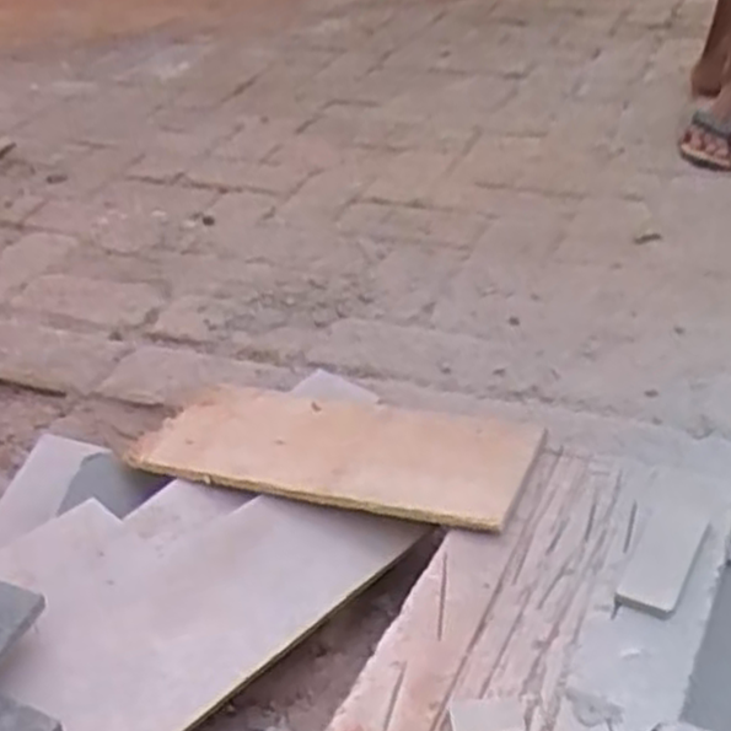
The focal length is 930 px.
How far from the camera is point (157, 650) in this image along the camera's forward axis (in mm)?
662

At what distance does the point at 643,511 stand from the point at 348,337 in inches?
18.53

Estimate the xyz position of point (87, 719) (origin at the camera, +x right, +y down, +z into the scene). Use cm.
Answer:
(-19.0, 24.1, 60.8)

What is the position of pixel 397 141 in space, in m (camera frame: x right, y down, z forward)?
(0.053, -0.377, 1.624)

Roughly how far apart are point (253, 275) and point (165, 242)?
0.178m

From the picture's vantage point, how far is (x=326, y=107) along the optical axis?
70.15 inches

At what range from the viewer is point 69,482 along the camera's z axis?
0.810 metres

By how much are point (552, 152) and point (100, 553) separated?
1088 millimetres

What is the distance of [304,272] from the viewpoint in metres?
1.242

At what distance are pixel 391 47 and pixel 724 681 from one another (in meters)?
1.718

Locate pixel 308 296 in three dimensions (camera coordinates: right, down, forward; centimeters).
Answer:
(-7.2, -8.6, 118.5)

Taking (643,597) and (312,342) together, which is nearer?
(643,597)

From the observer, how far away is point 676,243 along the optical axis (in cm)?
124.9

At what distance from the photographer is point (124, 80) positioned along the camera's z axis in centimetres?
191.5

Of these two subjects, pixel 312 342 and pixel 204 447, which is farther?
pixel 312 342

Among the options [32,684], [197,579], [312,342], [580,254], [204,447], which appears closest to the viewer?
[32,684]

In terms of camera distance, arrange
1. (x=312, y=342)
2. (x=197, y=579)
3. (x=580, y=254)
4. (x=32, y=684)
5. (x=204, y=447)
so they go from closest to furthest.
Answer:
(x=32, y=684) < (x=197, y=579) < (x=204, y=447) < (x=312, y=342) < (x=580, y=254)

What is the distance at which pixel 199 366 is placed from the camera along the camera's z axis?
108.2 cm

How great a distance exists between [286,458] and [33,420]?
14.63 inches

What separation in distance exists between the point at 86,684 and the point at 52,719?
42mm

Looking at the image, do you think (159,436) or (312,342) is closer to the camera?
(159,436)

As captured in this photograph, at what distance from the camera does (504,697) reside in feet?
1.923

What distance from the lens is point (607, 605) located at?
0.650 m
